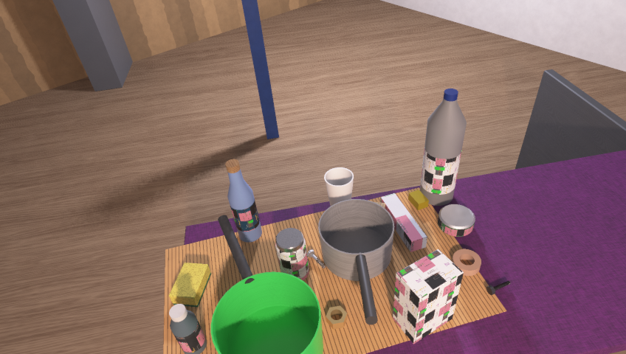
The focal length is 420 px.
The can seen at column 456, row 220 sits 1004 millimetres from the camera.
Point column 346, row 264 has a depth from the camera of 903 millimetres.
The sponge seen at column 190, row 285 is at a depth of 921 millimetres.
Between point column 156, row 336 and the box seen at column 404, row 223, the one closer to the camera is the box seen at column 404, row 223.
Checking point column 286, row 350 against point column 122, row 208, the one with less depth is point column 286, row 350.
The camera sees the jar seen at column 292, row 253 at a depth of 876 millimetres.
Weighing point column 23, row 220 against point column 303, row 242 for camera distance, the nearer is point column 303, row 242.
